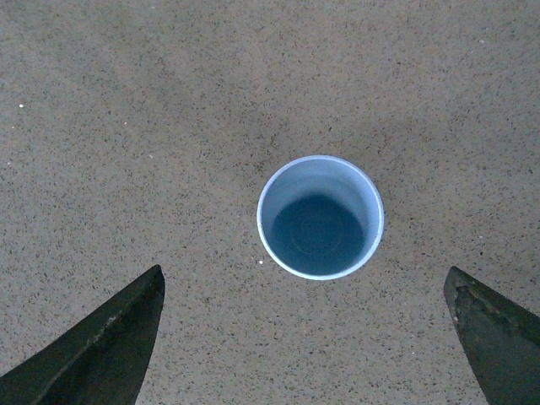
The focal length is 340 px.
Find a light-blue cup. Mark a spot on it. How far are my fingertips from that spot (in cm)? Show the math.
Where the fingertips would meet: at (299, 278), depth ≈ 10.2 cm
Light-blue cup: at (319, 210), depth ≈ 30.9 cm
Forward = object depth - fingertip depth = 30.9 - 10.2 = 20.7 cm
Right of the fingertips ≈ 3.7 cm
Down from the fingertips ≈ -1.8 cm
Total distance = sqrt(forward^2 + right^2 + down^2) = sqrt(20.7^2 + 3.7^2 + (-1.8)^2) = 21.1 cm
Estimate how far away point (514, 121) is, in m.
0.309
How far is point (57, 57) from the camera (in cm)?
38.2
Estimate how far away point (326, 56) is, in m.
0.345
